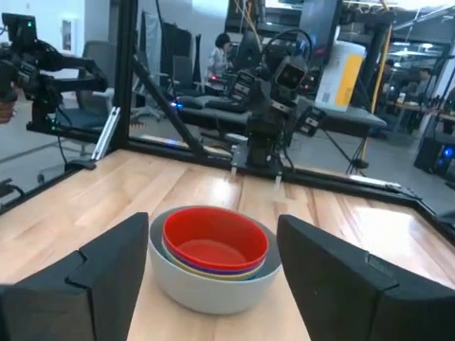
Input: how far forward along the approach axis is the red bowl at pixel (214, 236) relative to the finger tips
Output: 10.1 inches.
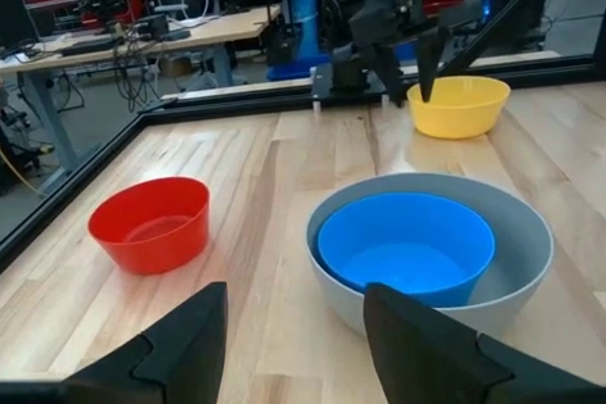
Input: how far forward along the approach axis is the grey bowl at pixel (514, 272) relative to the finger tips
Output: 6.5 inches.
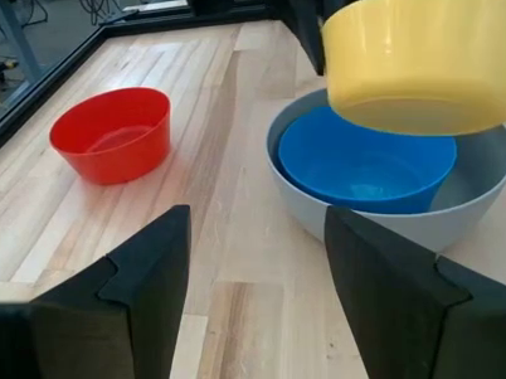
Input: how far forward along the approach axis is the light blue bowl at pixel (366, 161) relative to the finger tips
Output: 8.5 inches.
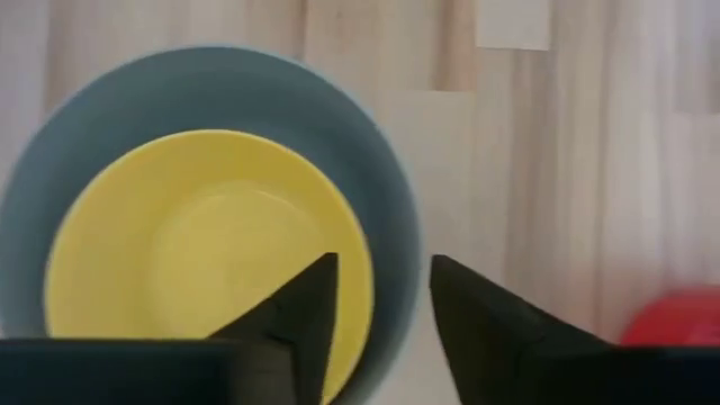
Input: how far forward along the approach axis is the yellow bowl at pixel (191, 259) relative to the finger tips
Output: 2.1 inches.
